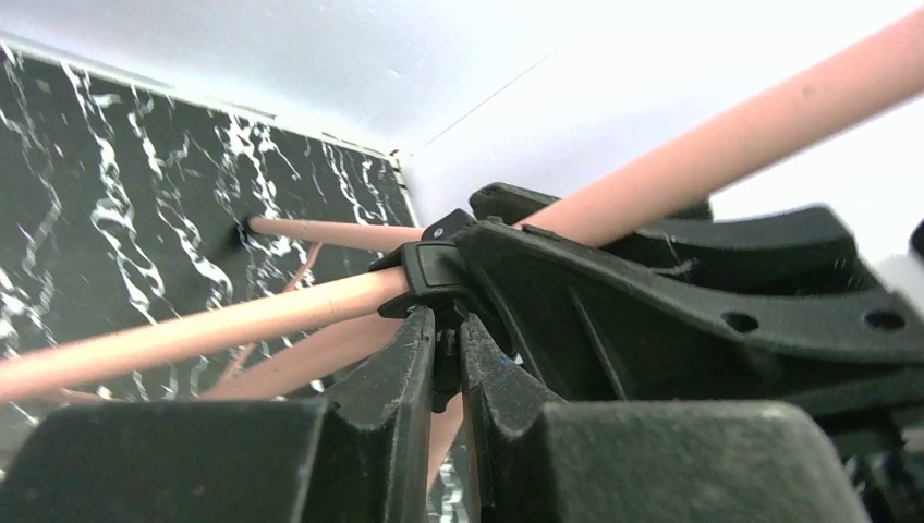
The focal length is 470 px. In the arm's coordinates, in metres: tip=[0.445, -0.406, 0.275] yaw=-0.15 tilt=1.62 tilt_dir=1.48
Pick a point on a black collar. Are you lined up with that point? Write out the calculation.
Black collar: at (427, 274)
Spot straight below the gripper: (445, 322)
Gap right in the image ≈ -0.018 m
Gap up in the image ≈ 0.003 m
Image right, in the arm's axes = (cos(yaw), sin(yaw)) = (cos(-0.15), sin(-0.15)) = (0.989, -0.149)
Image up, in the arm's axes = (-sin(yaw), cos(yaw)) = (0.149, 0.989)
Move = gap right * image right + gap up * image up = -0.018 * (0.989, -0.149) + 0.003 * (0.149, 0.989) = (-0.017, 0.006) m
New position = tip + move = (0.445, -0.406) + (-0.017, 0.006) = (0.428, -0.400) m
Distance to move = sqrt((-0.017)^2 + 0.006^2) = 0.018 m
Lined up (within 0.02 m)? 0.018 < 0.02, so yes
